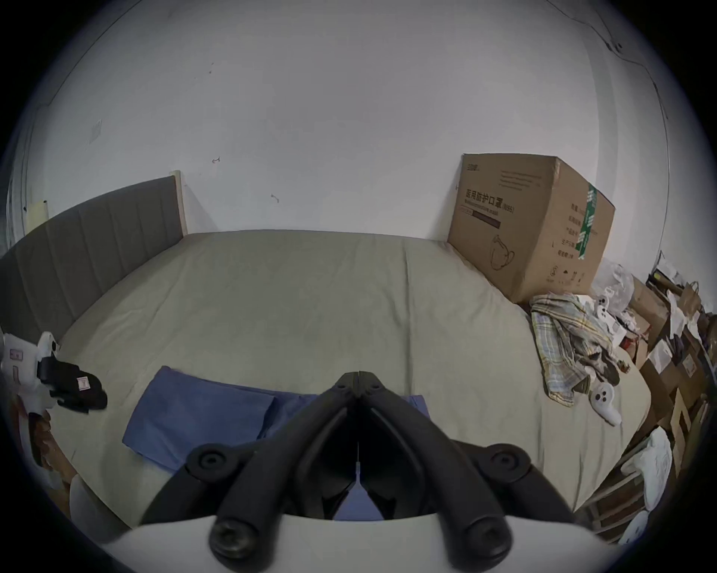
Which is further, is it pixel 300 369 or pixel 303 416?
pixel 300 369

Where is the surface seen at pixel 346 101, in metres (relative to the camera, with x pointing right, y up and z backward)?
(-0.054, 0.840, -0.719)

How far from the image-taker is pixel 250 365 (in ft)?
1.040

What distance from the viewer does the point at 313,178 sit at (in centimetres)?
90.1

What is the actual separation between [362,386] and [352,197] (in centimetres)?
99.1

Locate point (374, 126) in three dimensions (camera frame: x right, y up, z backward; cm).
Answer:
(7.5, 73.7, -79.1)

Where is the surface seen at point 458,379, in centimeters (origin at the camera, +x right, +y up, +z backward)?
(17.8, -16.5, -33.0)

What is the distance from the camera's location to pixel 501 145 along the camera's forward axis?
812mm

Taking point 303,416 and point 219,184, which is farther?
point 219,184

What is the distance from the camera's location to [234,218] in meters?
0.954

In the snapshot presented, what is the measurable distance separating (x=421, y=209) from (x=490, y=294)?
59.2 cm

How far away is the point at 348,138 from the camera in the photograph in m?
0.816

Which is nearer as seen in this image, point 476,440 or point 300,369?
point 476,440

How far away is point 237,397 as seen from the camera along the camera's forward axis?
24.7 centimetres

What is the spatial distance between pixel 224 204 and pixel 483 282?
1241 mm

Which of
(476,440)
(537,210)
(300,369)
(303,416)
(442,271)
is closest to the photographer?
(303,416)

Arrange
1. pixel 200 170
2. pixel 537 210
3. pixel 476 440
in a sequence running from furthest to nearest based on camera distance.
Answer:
pixel 200 170 > pixel 537 210 > pixel 476 440

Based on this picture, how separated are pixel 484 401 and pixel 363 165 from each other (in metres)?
0.991

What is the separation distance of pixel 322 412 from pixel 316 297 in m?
0.452

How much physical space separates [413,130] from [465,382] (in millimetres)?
1033

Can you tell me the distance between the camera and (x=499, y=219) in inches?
25.95

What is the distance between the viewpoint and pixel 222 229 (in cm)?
97.4

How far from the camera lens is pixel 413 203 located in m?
0.990
